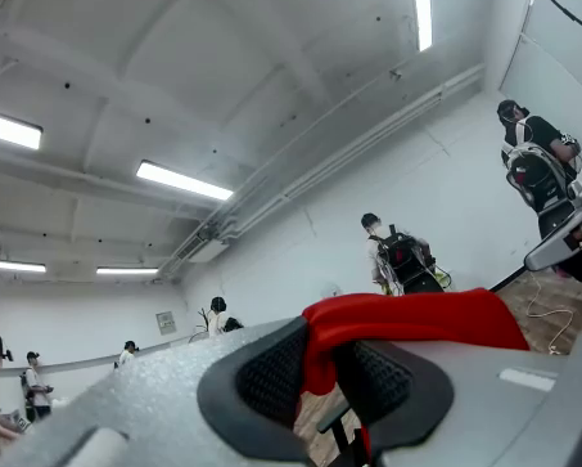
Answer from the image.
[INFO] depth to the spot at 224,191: 11.1 ft
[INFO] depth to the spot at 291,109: 9.4 ft
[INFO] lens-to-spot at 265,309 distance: 12.5 ft
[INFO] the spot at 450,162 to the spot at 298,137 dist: 8.4 ft
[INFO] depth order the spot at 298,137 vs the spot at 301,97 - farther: The spot at 298,137
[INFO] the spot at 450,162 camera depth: 7.5 ft
